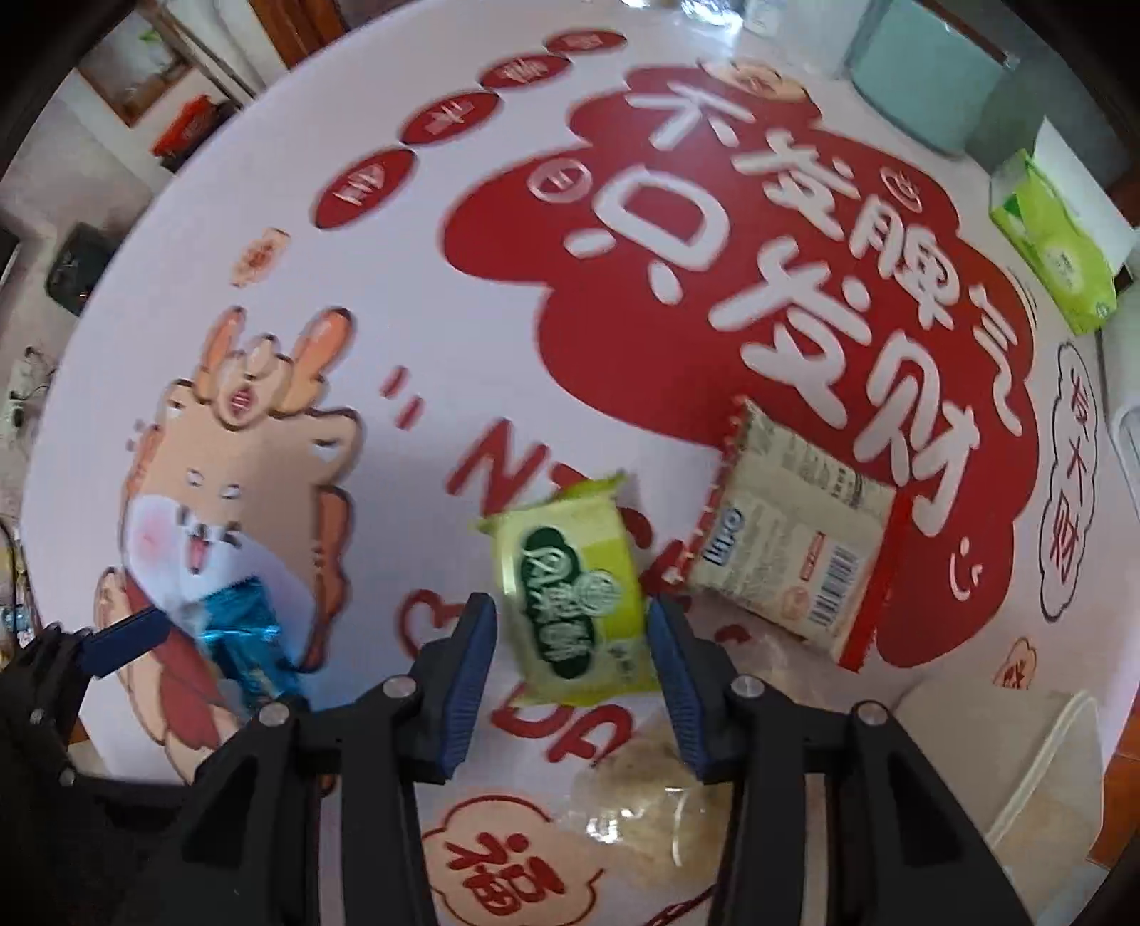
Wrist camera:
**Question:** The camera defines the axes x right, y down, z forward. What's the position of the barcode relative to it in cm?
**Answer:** (8.8, 2.6, 12.1)

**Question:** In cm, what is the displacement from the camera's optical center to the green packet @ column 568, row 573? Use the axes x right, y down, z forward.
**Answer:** (-0.1, 2.3, 11.9)

